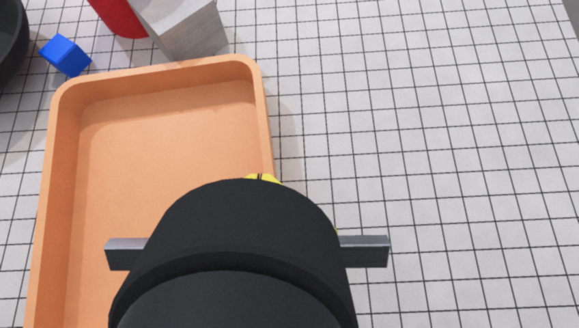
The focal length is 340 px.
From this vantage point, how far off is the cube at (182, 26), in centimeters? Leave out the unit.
24.2

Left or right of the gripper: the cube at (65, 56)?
left

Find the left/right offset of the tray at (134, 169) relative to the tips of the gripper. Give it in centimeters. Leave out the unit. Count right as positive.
-10.0

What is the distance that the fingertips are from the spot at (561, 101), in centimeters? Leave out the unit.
24.1

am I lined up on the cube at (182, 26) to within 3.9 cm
No

